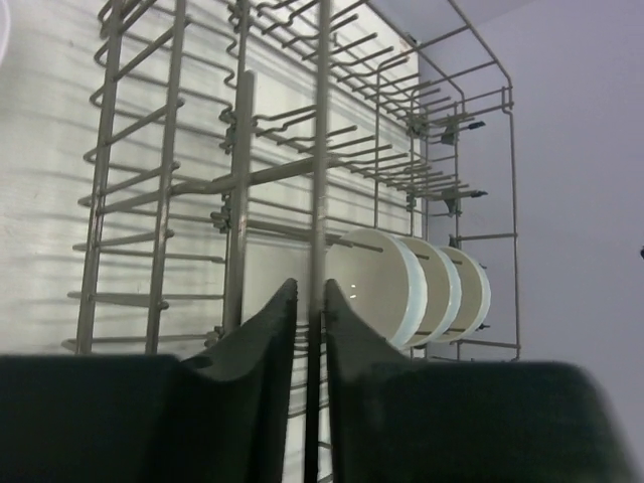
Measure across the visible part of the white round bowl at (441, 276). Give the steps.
Physical size ≈ 9.4 cm
Opposite edges: (429, 244), (434, 339)
Size in pixels = √((434 − 429)² + (339 − 244)²) = 95 px
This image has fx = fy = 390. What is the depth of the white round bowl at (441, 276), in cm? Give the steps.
Depth = focal length × physical size ÷ size in pixels = 390 × 9.4 ÷ 95 = 38.6 cm
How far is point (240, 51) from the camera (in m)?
0.378
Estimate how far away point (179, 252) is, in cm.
32.0
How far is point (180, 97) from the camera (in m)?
0.326
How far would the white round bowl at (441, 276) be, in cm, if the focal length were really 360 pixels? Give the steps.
Depth = focal length × physical size ÷ size in pixels = 360 × 9.4 ÷ 95 = 35.6 cm
